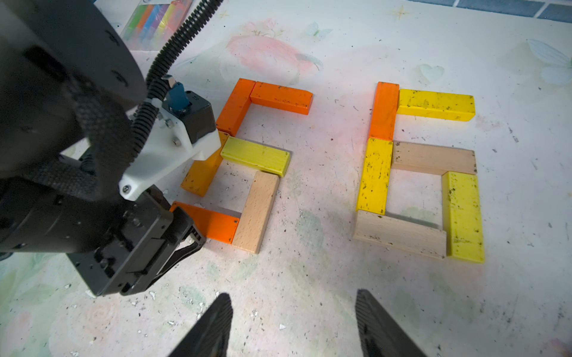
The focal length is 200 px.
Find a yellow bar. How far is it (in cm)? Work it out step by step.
Pixel: (372, 196)
Edges: (370, 212), (381, 139)
Apparent size = sqrt((381 - 370)^2 + (212 - 139)^2) = 74 px
True size ≈ 8.9 cm
Depth = focal length * true size / apparent size = 200 * 8.9 / 74 = 24.1 cm
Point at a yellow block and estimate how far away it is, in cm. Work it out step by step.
Pixel: (461, 206)
Edges: (458, 172), (465, 259)
Apparent size = sqrt((465 - 458)^2 + (259 - 172)^2) = 87 px
True size ≈ 8.9 cm
Depth = focal length * true size / apparent size = 200 * 8.9 / 87 = 20.5 cm
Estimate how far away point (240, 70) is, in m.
0.343
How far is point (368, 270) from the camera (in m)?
0.215
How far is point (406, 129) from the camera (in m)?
0.271
